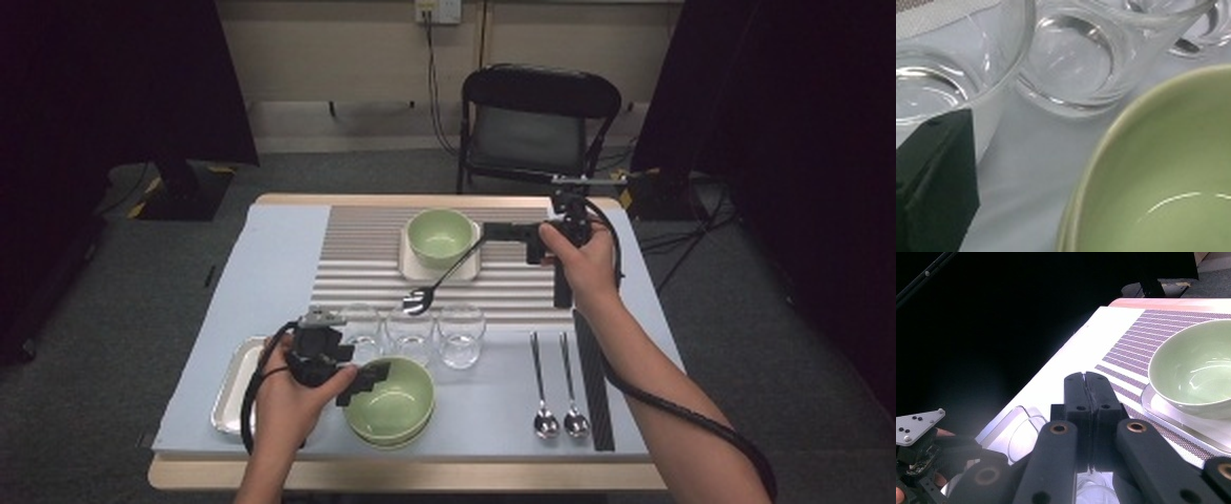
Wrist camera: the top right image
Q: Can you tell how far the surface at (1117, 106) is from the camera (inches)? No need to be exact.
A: 8 in
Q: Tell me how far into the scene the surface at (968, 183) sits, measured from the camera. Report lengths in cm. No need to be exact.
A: 9 cm
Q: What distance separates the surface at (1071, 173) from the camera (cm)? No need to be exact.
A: 19 cm
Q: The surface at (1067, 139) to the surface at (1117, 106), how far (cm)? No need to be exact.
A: 3 cm
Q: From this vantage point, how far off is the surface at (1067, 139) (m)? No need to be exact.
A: 0.20 m
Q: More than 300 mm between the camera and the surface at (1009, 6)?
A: No
